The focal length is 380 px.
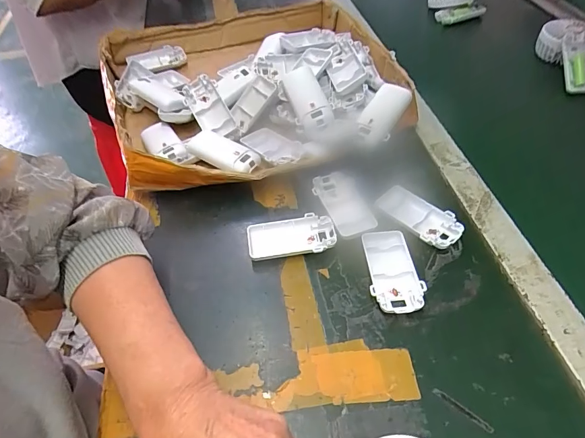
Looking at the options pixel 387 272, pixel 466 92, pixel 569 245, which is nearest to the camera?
pixel 387 272

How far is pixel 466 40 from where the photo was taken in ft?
2.538

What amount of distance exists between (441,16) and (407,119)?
1.295 feet

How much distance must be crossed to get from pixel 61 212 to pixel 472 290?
1.224ft

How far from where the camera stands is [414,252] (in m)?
0.402

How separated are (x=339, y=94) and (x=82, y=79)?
2.274 ft

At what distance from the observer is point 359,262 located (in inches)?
15.62

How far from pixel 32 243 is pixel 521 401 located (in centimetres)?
39.8

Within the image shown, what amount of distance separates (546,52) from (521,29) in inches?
7.50

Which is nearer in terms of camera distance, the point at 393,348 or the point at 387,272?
the point at 393,348

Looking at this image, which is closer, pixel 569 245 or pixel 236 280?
pixel 236 280

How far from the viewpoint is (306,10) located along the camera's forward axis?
2.199 feet

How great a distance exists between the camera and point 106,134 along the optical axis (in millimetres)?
1012

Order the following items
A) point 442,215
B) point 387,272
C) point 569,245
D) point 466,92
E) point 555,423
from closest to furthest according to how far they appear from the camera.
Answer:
point 555,423
point 387,272
point 442,215
point 569,245
point 466,92

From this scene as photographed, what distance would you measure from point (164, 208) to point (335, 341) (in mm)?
261

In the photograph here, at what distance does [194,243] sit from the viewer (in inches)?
17.10

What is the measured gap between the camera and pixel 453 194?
467mm

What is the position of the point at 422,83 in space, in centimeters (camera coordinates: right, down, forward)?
(28.5, -29.7, 84.7)

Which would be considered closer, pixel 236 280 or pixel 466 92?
pixel 236 280

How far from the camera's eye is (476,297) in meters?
0.372

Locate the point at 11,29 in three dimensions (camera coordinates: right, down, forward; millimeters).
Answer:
(-1445, -972, 1979)

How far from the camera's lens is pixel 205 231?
0.446m

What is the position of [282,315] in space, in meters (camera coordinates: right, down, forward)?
(-0.010, 0.095, 0.364)
